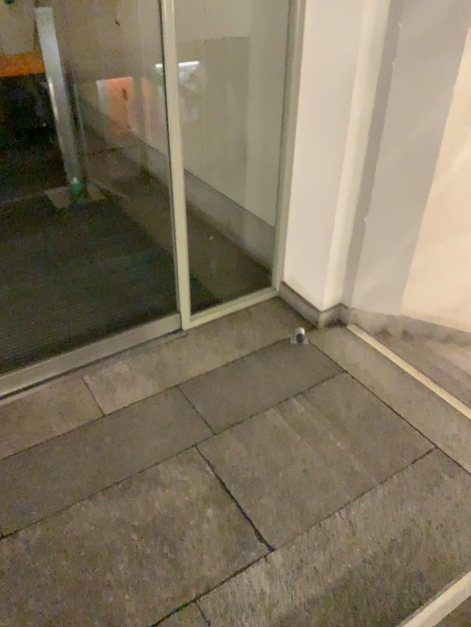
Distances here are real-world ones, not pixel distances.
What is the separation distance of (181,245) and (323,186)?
76cm

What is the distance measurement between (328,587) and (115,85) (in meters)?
4.30

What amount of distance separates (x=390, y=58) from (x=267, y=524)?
1937mm

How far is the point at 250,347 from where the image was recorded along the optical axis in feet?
8.89

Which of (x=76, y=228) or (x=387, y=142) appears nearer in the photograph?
(x=387, y=142)

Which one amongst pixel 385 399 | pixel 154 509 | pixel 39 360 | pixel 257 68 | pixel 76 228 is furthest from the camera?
pixel 76 228

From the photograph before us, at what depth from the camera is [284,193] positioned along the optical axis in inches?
107

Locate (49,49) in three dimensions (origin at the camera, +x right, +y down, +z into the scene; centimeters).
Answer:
(-132, -184, 371)

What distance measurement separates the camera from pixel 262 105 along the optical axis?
295 centimetres

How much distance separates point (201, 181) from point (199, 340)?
1.58 meters

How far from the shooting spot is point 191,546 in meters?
1.84

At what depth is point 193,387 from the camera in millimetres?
2473

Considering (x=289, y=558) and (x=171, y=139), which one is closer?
(x=289, y=558)

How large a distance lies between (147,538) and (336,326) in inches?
59.7

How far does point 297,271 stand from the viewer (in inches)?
113

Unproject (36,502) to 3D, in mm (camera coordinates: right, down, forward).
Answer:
(-746, 739, 1971)

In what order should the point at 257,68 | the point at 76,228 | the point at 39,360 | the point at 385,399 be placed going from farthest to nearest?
the point at 76,228, the point at 257,68, the point at 39,360, the point at 385,399

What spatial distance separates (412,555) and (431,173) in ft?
6.29

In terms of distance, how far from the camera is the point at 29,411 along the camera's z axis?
2.34m

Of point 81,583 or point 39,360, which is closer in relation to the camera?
point 81,583

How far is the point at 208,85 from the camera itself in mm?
3408

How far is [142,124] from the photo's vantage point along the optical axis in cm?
450

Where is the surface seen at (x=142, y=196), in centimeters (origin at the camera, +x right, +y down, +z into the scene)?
(-75, -90, 425)
